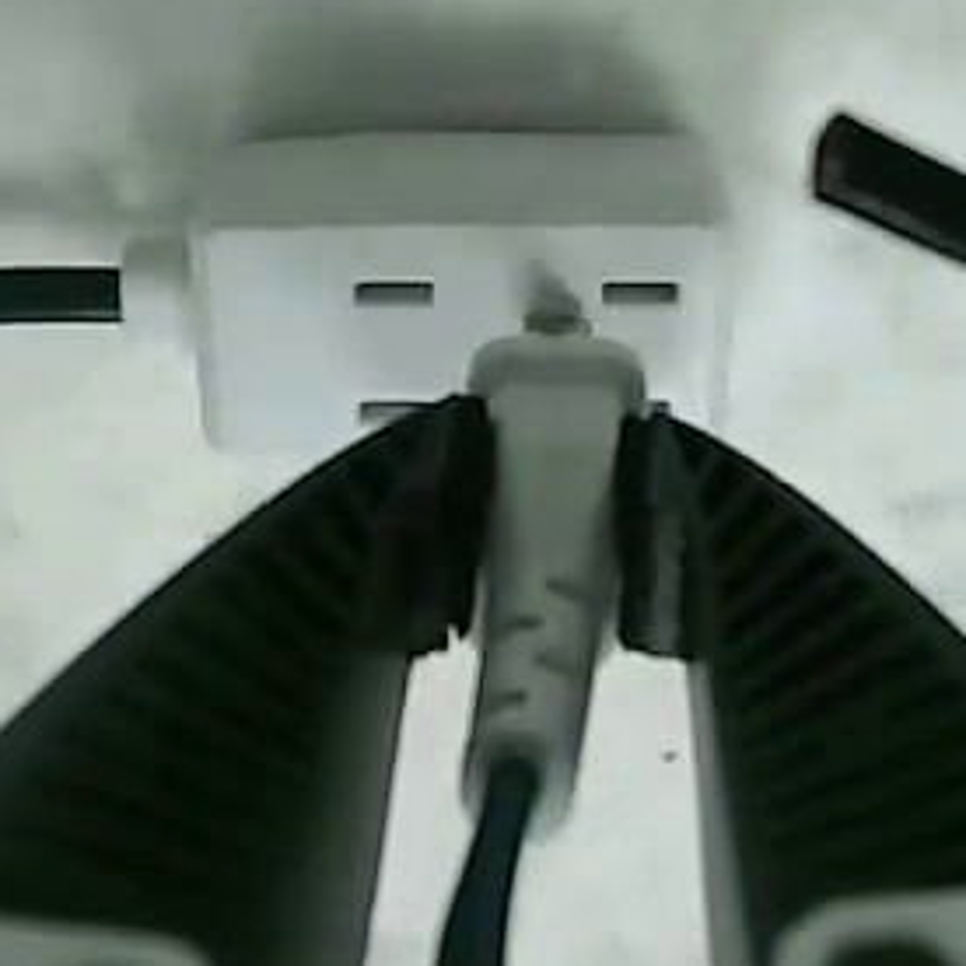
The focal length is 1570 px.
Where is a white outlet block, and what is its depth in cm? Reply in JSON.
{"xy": [341, 278], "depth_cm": 13.6}
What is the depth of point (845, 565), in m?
0.114
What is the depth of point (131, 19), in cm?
14.4
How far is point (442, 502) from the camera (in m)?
0.118
